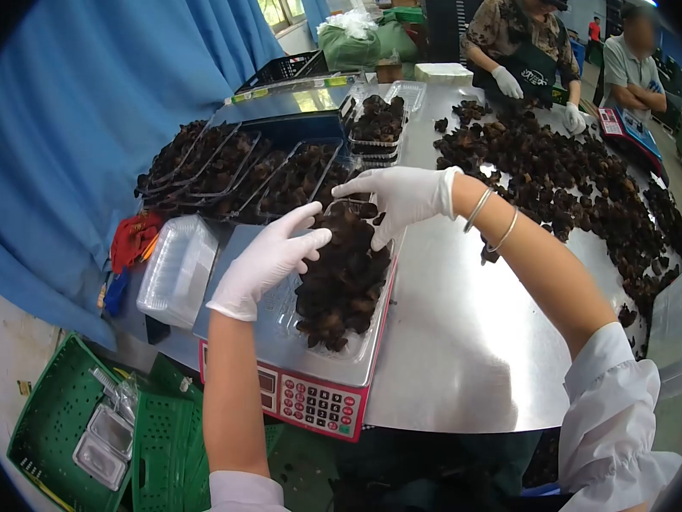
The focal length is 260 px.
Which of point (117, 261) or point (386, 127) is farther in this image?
point (117, 261)

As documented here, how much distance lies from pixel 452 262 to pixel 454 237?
0.05 meters

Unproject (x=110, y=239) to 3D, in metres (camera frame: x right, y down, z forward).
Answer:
(-0.857, -0.067, 0.685)

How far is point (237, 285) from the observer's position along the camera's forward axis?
0.22 meters

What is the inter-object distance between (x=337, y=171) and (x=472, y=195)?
39.0cm

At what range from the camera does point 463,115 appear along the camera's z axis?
671mm

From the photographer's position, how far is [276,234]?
26.3 cm

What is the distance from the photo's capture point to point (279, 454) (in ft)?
3.32

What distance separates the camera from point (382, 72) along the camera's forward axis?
1817 millimetres

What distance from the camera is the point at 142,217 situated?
0.71 meters

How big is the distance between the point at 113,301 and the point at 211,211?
47.3cm

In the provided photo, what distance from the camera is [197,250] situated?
50.4 cm

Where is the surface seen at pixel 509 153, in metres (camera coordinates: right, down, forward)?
(0.434, -0.265, 0.535)

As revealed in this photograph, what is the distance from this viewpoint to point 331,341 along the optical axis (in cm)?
31.0

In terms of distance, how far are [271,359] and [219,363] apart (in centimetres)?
14.2

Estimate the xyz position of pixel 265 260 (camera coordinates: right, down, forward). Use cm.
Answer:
(-6.9, 0.4, 23.4)

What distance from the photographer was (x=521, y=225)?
203mm

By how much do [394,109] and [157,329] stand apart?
83.4 centimetres

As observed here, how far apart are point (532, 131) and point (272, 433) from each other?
1570mm
